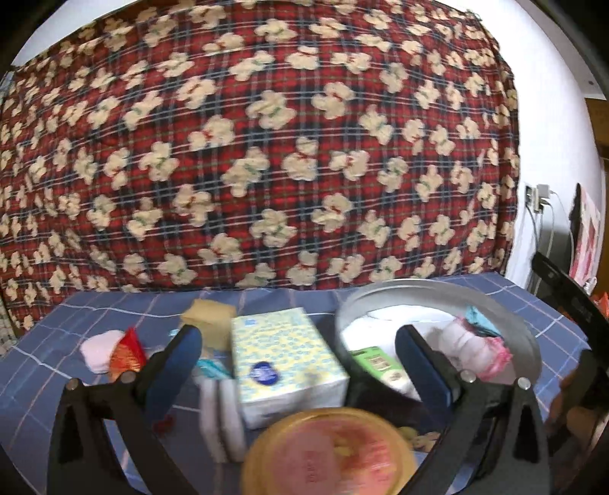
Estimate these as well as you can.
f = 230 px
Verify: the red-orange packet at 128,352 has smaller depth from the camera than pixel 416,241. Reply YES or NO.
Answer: YES
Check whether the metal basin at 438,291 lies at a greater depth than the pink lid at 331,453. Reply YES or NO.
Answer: YES
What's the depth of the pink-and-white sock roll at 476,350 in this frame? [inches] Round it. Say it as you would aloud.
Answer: Eight inches
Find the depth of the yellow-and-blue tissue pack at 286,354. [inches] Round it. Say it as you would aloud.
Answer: Eight inches
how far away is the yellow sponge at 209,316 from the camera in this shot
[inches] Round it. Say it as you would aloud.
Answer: Eleven inches
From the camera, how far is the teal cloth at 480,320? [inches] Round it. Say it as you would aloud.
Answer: Nine inches
